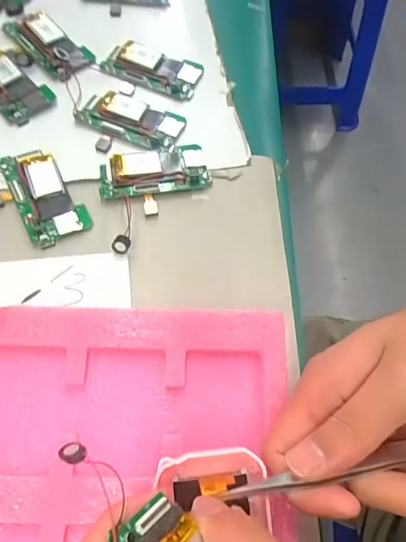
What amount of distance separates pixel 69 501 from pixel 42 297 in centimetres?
11.7

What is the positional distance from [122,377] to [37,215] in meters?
0.119

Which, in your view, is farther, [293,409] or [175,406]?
[175,406]

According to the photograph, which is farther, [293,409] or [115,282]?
[115,282]

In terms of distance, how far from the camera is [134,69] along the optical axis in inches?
14.04

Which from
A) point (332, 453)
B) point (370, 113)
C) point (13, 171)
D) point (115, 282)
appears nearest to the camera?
point (332, 453)

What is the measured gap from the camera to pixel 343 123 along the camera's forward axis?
131.7cm

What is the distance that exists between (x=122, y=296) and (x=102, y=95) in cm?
15.9

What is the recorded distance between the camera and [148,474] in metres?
0.221

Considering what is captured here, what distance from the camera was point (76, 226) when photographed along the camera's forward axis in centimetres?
29.2

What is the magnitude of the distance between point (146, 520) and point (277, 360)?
0.112 metres

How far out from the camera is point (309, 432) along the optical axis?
0.665 feet

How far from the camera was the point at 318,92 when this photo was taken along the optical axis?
1215 millimetres

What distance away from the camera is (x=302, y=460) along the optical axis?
0.620 ft

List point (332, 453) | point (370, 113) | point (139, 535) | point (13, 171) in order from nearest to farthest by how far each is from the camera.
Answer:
1. point (139, 535)
2. point (332, 453)
3. point (13, 171)
4. point (370, 113)

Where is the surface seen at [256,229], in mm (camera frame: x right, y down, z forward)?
(36, -28, 306)

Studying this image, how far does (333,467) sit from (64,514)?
12.8cm

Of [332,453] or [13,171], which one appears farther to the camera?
[13,171]

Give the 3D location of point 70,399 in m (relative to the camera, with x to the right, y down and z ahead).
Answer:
(-0.070, 0.069, 0.240)

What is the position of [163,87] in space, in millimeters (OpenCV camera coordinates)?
(-29, -137, 350)

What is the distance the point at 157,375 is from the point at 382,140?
1.367m

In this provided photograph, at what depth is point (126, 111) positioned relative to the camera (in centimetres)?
33.0

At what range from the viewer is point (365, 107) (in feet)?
4.239
